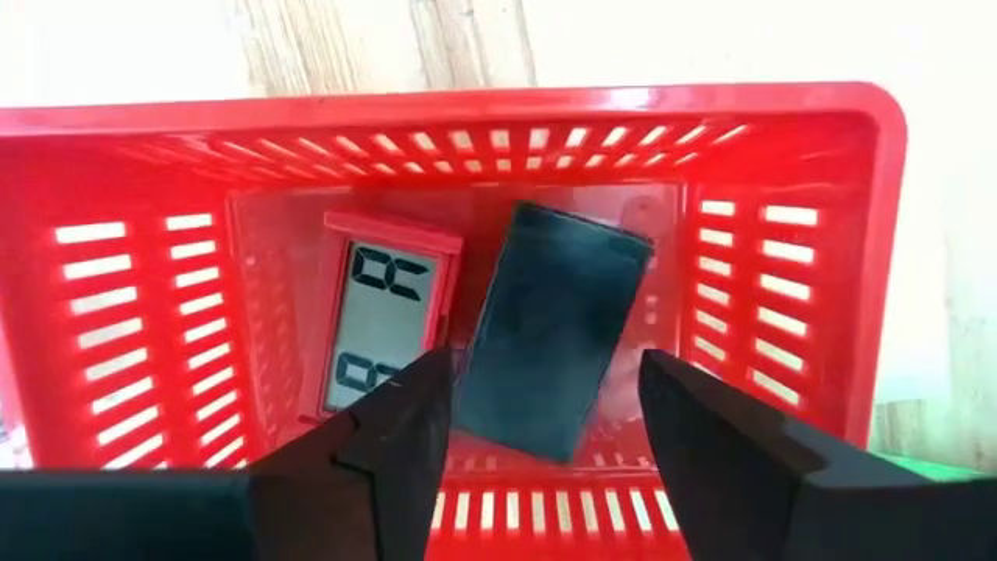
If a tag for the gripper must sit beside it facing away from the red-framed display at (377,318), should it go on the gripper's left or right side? Right
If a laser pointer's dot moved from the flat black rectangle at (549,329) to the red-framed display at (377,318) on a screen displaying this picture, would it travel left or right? Left
